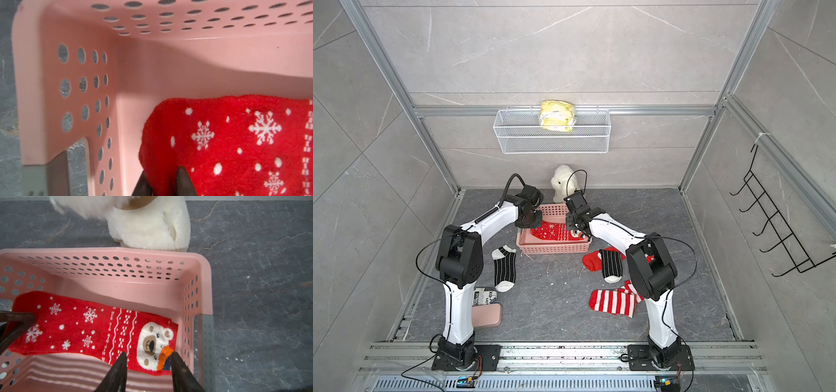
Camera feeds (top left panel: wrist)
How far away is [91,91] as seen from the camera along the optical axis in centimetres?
10.6

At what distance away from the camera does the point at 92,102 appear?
10.7 cm

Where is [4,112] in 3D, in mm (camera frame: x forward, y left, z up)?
(160, 134, -11)

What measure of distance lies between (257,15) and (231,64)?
0.152 ft

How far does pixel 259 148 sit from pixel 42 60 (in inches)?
5.62

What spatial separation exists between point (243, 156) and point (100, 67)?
0.387 feet

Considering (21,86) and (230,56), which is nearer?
(21,86)

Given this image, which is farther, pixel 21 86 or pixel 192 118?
pixel 192 118

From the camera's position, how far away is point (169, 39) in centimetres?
13.9

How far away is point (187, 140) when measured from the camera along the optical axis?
0.380ft

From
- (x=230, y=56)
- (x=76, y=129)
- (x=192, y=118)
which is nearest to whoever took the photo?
(x=76, y=129)

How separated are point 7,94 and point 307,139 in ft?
0.808

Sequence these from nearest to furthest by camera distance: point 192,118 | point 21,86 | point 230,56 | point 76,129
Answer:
point 21,86
point 76,129
point 192,118
point 230,56

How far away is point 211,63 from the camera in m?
0.141

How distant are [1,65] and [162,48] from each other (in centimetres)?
14.0

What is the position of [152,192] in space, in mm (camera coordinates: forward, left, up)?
(80, 1, -38)

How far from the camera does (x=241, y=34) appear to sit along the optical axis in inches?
5.24

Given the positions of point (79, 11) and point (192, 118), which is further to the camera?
point (192, 118)

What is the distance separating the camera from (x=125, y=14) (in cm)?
8.5

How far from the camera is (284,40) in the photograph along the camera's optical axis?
0.135 meters

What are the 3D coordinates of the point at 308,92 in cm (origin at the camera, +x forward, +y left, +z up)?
(14.1, -12.7, 0.5)

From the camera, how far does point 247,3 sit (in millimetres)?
82
